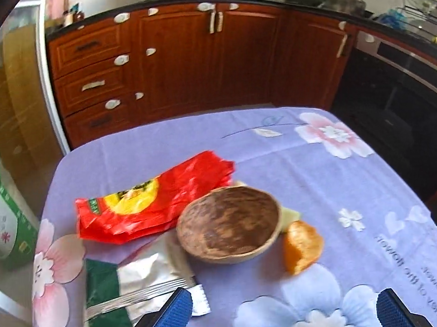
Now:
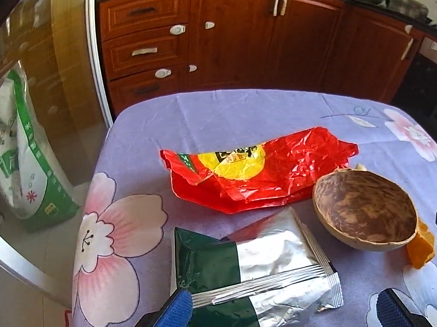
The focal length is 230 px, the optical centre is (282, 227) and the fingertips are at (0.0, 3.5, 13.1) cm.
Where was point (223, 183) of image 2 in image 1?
[113, 220]
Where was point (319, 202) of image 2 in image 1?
[192, 224]
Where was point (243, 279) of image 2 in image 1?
[121, 293]
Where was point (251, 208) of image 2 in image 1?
[137, 237]
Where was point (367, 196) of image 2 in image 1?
[246, 209]
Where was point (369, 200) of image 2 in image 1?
[247, 213]
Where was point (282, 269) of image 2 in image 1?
[150, 284]
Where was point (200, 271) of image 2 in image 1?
[95, 289]
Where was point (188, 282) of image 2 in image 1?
[90, 298]
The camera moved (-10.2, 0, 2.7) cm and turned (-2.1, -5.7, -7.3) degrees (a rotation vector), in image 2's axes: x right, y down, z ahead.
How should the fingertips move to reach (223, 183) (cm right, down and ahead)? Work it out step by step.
In image 1: (113, 220)
Lens distortion: too large to triangulate
Depth ≈ 18.7 cm
Right of the camera ≈ -5.0 cm
Down from the camera ≈ -3.8 cm
From the fingertips = (right, down, depth) − fingertips = (-5.0, -3.8, 18.7) − (0.0, 3.5, 13.1) = (-5.0, -7.3, 5.6) cm
Between the fingers? no
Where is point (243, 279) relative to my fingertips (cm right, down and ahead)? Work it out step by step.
In image 1: (121, 293)
Lens distortion: too large to triangulate
Depth ≈ 14.4 cm
Right of the camera = (x − centre x) × depth ÷ focal length = (243 − 282) × 14.4 ÷ 230 = -2.4 cm
Down from the camera = (y − centre y) × depth ÷ focal length = (279 − 227) × 14.4 ÷ 230 = 3.3 cm
From the fingertips = (right, down, depth) − fingertips = (-2.4, 3.3, 14.4) − (0.0, 3.5, 13.1) = (-2.4, -0.2, 1.3) cm
Between the fingers? maybe
